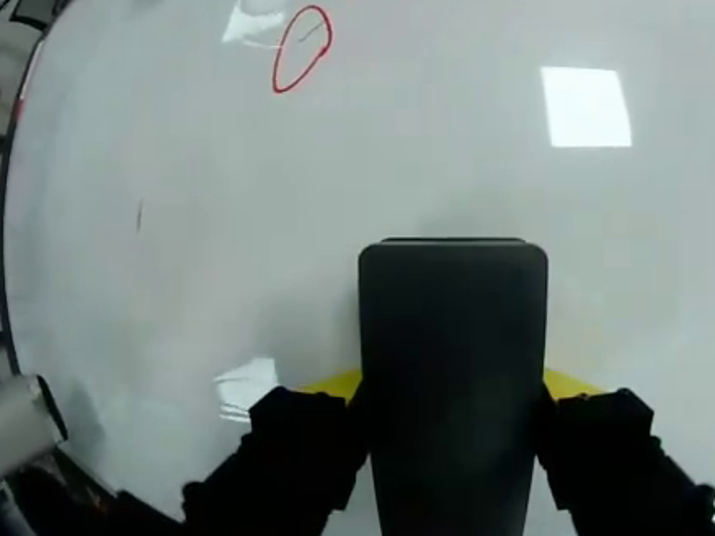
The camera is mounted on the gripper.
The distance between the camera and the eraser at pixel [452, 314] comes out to 8.1 centimetres.
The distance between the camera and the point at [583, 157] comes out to 9.9 centimetres.
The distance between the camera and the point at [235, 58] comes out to 14.0 centimetres.
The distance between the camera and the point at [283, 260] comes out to 13.6 centimetres.
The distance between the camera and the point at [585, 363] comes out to 10.4 centimetres.
